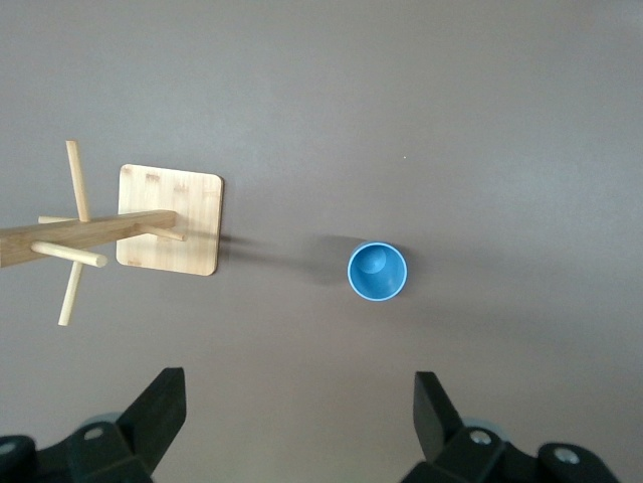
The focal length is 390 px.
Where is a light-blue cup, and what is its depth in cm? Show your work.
Pixel: (376, 264)
Edge pixels: (348, 271), (406, 271)
Size in the image = 406 - 348 = 58 px
True size ≈ 8.9 cm
Distance from the camera = focal length · true size / size in the image = 390 · 8.9 / 58 = 59.8 cm
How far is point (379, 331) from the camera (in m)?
0.639
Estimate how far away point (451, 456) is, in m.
0.096
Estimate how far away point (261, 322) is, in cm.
64.2
